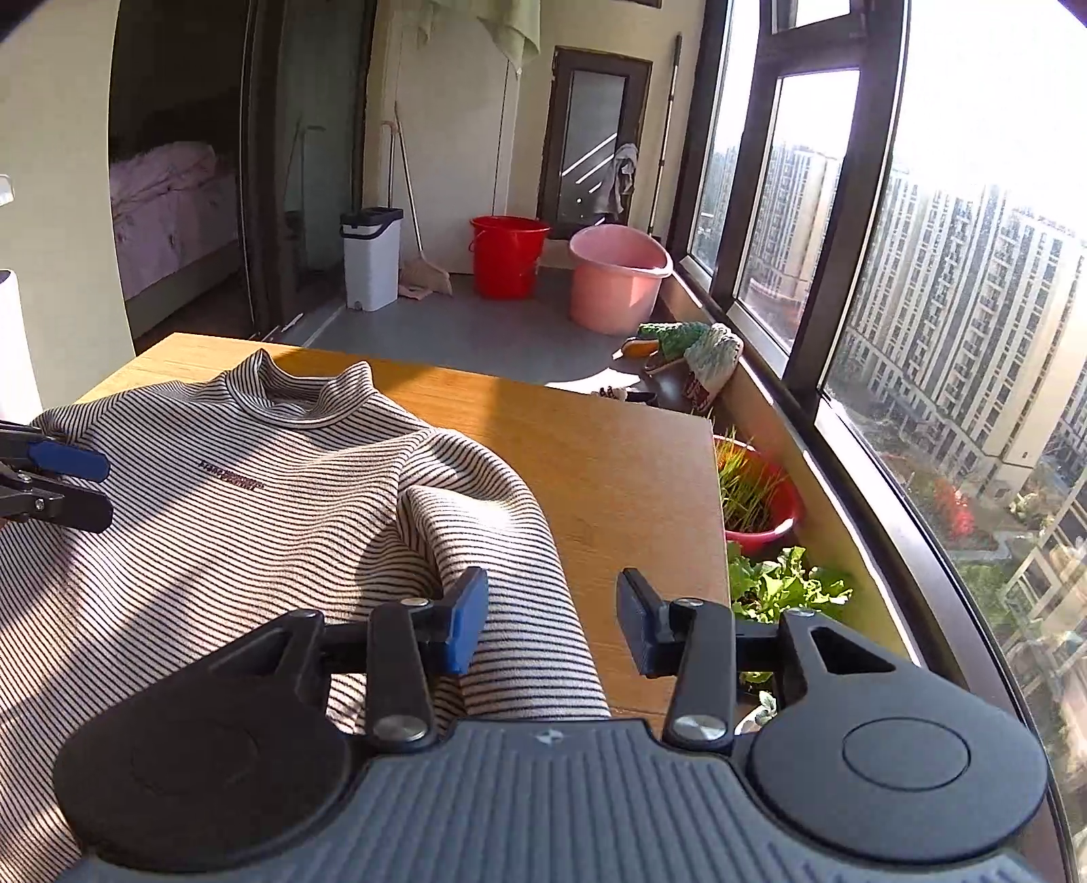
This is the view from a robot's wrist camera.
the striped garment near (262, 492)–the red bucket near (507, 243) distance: 1.93 m
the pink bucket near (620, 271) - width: 0.34 m
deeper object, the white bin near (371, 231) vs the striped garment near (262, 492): The white bin
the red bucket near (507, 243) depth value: 1.97 m
